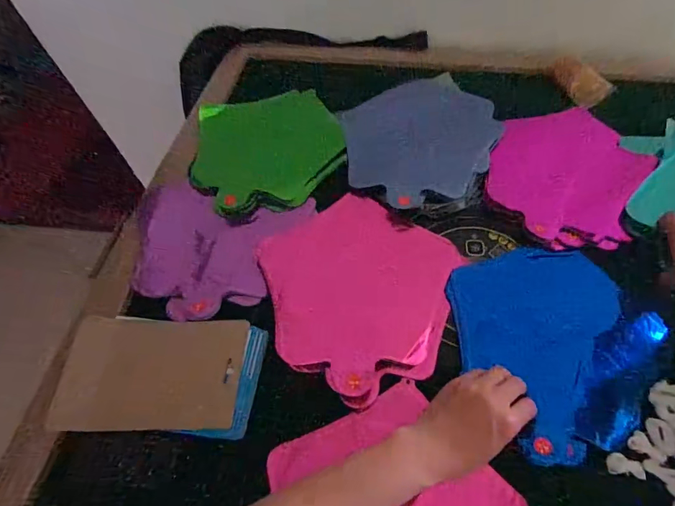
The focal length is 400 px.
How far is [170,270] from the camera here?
49.7cm

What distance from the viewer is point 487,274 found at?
484 mm

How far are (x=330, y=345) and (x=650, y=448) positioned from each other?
0.335 metres

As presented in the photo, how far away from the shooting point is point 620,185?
53.1 centimetres

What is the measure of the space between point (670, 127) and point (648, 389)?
0.373 metres

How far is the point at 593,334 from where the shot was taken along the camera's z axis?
44.1 cm

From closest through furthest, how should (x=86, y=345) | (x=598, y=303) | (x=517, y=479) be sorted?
(x=86, y=345) < (x=517, y=479) < (x=598, y=303)

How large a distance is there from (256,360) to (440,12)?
2.350ft

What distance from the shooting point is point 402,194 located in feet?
1.741

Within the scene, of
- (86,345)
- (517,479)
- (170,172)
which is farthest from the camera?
(170,172)

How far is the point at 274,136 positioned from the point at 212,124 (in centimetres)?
10.2

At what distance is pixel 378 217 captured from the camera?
1.747ft

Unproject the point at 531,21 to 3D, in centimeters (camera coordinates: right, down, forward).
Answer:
(35.4, -42.1, 70.5)

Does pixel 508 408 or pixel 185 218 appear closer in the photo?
pixel 508 408

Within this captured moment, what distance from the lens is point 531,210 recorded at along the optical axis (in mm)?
534

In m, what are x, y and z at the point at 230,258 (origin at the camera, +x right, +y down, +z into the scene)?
(-0.136, 0.007, 0.519)

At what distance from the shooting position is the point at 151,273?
0.491m

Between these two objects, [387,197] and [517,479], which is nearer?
[517,479]

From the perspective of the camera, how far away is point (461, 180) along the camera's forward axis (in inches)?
21.54

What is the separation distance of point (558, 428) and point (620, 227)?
283 mm

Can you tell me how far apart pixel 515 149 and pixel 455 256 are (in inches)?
8.59

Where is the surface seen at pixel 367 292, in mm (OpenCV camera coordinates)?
(37, 48, 478)

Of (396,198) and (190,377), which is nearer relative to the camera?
(190,377)
